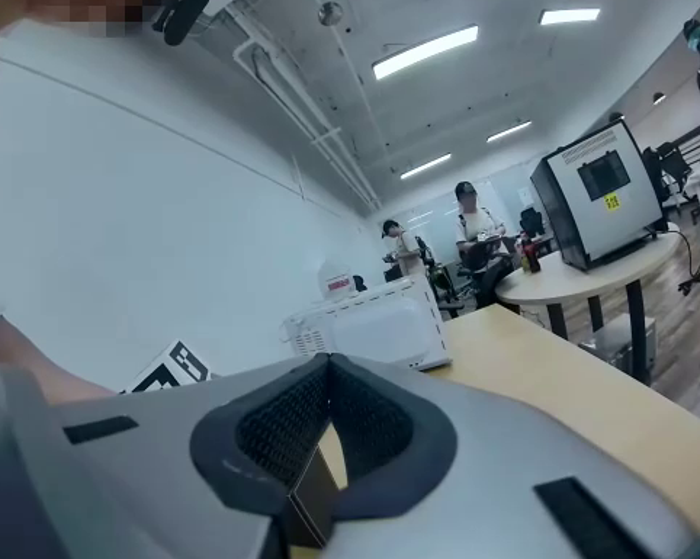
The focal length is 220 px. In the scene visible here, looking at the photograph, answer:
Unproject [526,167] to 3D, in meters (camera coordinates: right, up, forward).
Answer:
(4.786, 2.763, 4.570)

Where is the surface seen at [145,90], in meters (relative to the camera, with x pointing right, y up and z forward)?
(-1.135, 1.022, 0.639)

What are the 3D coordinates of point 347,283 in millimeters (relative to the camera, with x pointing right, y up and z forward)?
(-19, -42, 2004)

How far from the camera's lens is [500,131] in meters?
4.222

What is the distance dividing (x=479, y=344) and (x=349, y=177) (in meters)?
3.538

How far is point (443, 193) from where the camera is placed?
5145mm

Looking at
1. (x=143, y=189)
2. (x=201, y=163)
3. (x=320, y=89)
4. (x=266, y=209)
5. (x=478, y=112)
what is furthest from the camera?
(x=478, y=112)

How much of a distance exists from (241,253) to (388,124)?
13.927ft

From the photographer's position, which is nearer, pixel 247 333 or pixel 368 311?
pixel 368 311

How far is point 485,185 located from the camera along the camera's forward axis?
4.970 m

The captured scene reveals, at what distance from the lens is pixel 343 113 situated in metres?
3.105

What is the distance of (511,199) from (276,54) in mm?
6072

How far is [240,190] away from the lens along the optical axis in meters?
1.325

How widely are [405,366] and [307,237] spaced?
1.771 m

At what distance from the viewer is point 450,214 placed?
5.150 metres

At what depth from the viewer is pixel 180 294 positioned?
76.7cm

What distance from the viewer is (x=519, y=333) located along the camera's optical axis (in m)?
0.570

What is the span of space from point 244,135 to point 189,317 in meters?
1.634

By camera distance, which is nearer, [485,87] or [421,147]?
[485,87]

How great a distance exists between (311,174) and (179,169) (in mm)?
2261

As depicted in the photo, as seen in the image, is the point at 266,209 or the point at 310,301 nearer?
the point at 266,209

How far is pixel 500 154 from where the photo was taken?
4.676 meters

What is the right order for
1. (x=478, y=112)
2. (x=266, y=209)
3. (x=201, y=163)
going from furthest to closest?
(x=478, y=112)
(x=266, y=209)
(x=201, y=163)
